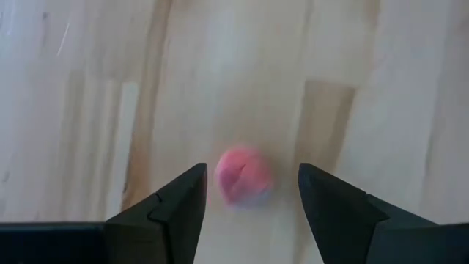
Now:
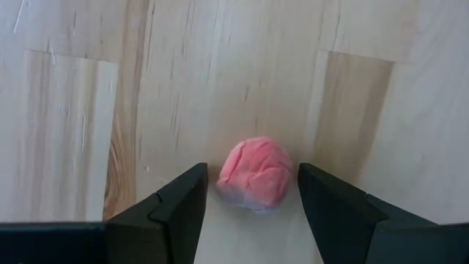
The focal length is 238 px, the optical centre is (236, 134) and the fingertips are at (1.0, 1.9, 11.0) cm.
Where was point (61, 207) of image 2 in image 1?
[86, 200]
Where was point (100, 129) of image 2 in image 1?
[121, 136]
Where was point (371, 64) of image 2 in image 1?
[339, 88]
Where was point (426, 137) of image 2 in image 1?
[383, 146]
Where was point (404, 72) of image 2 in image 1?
[364, 94]
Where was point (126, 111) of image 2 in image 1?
[144, 121]
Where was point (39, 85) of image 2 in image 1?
[74, 100]
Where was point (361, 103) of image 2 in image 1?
[331, 119]
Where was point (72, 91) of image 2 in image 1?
[101, 105]
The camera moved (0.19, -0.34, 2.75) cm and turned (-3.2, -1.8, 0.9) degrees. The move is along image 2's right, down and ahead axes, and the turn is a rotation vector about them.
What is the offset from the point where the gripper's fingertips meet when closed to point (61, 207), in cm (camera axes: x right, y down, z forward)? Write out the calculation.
Match in image 1: (86, 200)
Lens distortion: small
Without the rotation = (86, 200) rotated by (3.2, 1.8, -0.9) degrees = (99, 187)
Parallax in x = 99 - 61 = 38 px
Pixels from centre = 99 - 236 = -137 px
Depth = (focal length * move right - pixels from centre * move ahead) / parallax = (238 * 0.19 - (-137) * 2.75) / 38 = (45.22 - (-376.75)) / 38 = 421.97 / 38 = 11.1 cm
Right of the camera = (x - centre x) * depth / focal length = (61 - 236) * 11.1 / 238 = -8.2 cm
Down from the camera = (y - centre y) * depth / focal length = (207 - 134) * 11.1 / 238 = 3.4 cm
From the fingertips = (right, down, depth) - fingertips = (-8.2, 3.4, 11.1) - (1.0, 1.9, 11.0) = (-9.2, 1.5, 0.1) cm
Between the fingers? no
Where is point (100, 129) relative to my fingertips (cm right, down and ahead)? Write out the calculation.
Match in image 1: (121, 136)
Lens distortion: small
Without the rotation = (121, 136) rotated by (3.2, 1.8, -0.9) degrees = (130, 124)
Parallax in x = 130 - 100 = 30 px
Pixels from centre = 130 - 236 = -106 px
Depth = (focal length * move right - pixels from centre * move ahead) / parallax = (238 * 0.19 - (-106) * 2.75) / 30 = (45.22 - (-291.5)) / 30 = 336.72 / 30 = 11.2 cm
Right of the camera = (x - centre x) * depth / focal length = (100 - 236) * 11.2 / 238 = -6.4 cm
Down from the camera = (y - centre y) * depth / focal length = (129 - 134) * 11.2 / 238 = -0.2 cm
From the fingertips = (right, down, depth) - fingertips = (-6.4, -0.2, 11.2) - (1.0, 1.9, 11.0) = (-7.4, -2.1, 0.2) cm
Between the fingers? no
